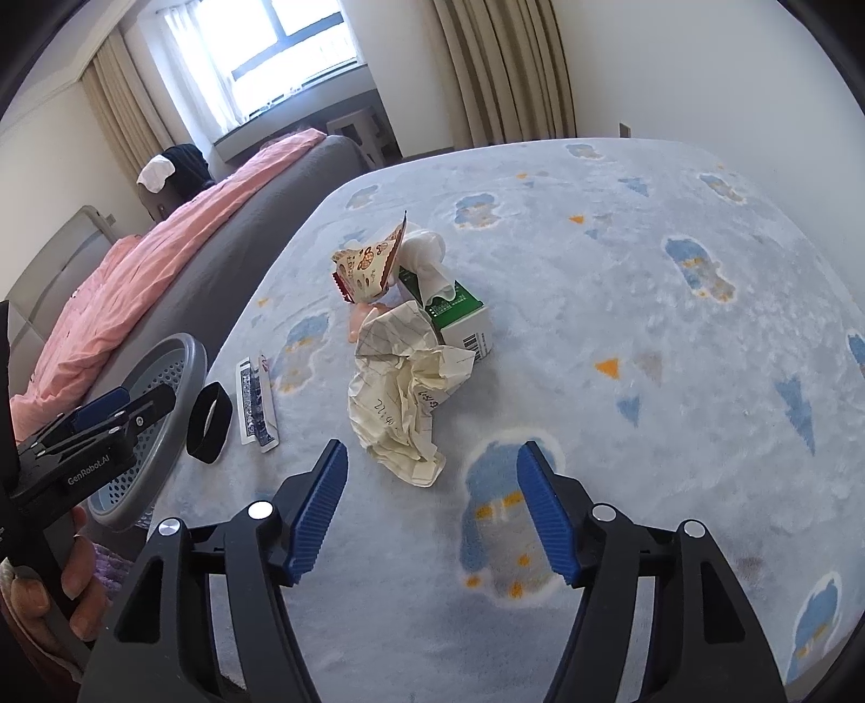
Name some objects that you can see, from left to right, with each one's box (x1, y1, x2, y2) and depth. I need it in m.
black wristband: [187, 382, 233, 464]; 0.239 m
gray plastic stool: [327, 107, 387, 168]; 1.688 m
crumpled paper: [348, 301, 475, 487]; 0.167 m
crumpled white tissue: [398, 223, 456, 306]; 0.193 m
green and white box: [399, 267, 493, 361]; 0.184 m

